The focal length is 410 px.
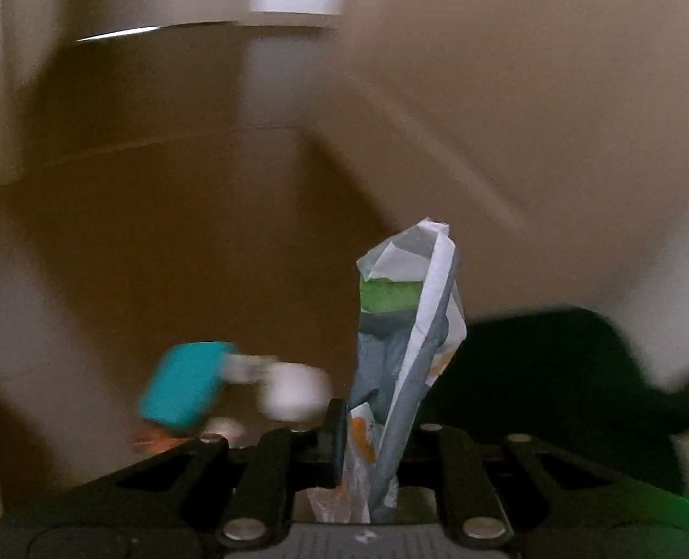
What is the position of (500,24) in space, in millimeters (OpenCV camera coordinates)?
(213, -374, 474)

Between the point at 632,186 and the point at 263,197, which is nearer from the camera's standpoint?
the point at 632,186

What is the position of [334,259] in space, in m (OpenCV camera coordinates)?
(-0.018, -0.036, 0.728)

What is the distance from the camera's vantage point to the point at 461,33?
0.539 metres

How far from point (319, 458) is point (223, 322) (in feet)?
1.737

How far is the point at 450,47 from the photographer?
56.5 centimetres

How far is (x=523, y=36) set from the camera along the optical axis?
45.1cm

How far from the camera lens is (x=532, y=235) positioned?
536mm

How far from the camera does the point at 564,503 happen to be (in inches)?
2.38

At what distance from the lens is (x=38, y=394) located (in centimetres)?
44.2

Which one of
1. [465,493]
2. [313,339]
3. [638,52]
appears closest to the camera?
[465,493]

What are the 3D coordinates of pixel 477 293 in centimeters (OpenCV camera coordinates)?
(22.1, 2.0, 65.4)

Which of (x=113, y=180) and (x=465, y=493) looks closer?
(x=465, y=493)

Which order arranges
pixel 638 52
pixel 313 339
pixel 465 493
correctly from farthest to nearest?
pixel 313 339, pixel 638 52, pixel 465 493

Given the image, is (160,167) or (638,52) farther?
(160,167)

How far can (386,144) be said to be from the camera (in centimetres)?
76.8

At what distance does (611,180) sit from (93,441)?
725 millimetres

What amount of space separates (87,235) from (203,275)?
262mm

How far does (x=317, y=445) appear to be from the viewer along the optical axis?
0.100m

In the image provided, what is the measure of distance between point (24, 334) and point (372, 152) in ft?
2.377

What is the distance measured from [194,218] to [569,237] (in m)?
0.635

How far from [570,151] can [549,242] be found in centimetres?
13.2

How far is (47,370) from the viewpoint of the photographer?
469 mm
